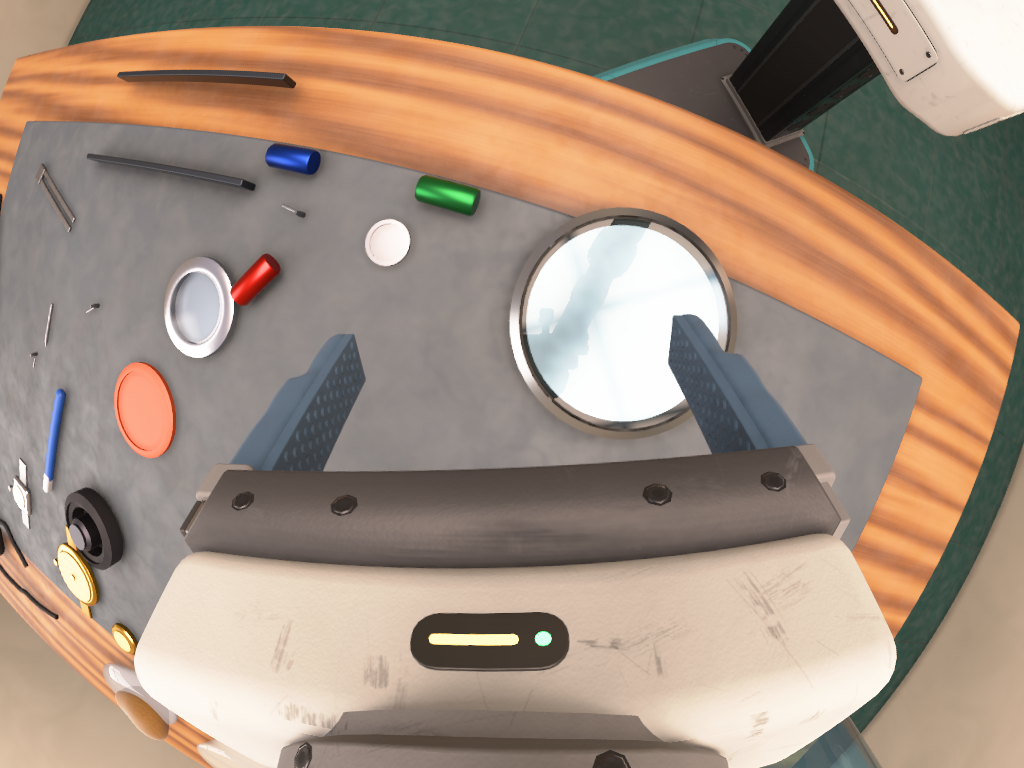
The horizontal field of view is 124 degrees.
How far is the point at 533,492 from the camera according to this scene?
0.073 meters

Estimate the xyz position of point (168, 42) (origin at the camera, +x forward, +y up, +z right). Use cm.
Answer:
(40.9, 47.5, -47.8)

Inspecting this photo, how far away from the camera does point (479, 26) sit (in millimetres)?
1056

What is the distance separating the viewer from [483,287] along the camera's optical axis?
41.5 cm

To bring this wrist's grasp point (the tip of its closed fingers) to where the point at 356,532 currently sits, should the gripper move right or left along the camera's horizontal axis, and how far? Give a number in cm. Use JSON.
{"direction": "left", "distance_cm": 2.4}

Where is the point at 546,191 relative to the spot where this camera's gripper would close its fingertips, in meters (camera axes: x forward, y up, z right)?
(0.251, 0.166, 0.032)

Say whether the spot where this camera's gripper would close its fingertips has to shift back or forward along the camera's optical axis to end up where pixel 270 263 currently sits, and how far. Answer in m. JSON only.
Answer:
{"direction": "forward", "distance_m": 0.244}

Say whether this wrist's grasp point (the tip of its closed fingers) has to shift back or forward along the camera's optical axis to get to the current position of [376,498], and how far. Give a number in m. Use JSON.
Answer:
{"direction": "back", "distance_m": 0.090}

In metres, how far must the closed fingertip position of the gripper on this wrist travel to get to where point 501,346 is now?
0.259

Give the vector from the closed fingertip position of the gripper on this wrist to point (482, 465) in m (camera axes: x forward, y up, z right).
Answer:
(0.275, -0.089, -0.028)

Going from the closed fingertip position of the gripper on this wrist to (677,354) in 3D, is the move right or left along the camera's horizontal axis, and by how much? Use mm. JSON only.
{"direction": "right", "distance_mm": 55}

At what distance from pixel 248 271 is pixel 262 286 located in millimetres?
21

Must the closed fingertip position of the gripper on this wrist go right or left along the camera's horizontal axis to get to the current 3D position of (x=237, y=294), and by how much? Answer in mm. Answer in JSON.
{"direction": "left", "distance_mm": 272}

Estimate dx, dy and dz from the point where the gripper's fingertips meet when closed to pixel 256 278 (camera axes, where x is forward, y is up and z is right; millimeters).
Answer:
(241, 89, -248)

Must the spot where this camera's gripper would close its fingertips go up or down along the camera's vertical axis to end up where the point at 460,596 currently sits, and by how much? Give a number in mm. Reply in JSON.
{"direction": "down", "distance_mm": 40}

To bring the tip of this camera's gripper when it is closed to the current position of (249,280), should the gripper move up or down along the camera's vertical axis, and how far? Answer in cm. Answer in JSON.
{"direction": "up", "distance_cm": 8.8}

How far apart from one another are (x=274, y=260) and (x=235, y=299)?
0.182 ft

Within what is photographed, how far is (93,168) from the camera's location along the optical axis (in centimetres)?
42.5

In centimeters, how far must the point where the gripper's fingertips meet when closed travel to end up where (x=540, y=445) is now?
27.9

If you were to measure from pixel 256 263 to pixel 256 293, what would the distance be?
3.1 centimetres
